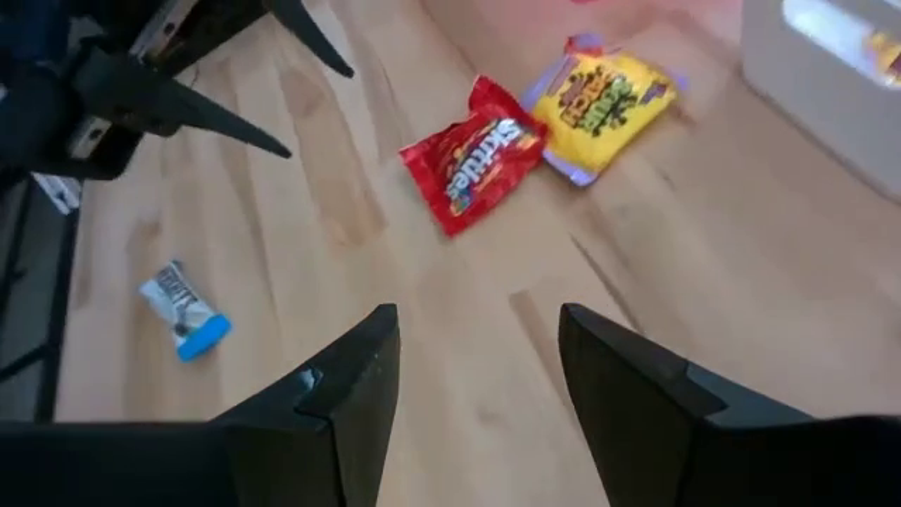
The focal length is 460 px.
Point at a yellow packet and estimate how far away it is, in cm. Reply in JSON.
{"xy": [601, 93], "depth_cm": 24.8}
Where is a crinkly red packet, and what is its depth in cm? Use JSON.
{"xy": [470, 162], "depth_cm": 26.1}
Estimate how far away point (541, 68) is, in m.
0.295
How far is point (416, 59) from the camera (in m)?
0.345
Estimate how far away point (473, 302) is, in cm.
23.9
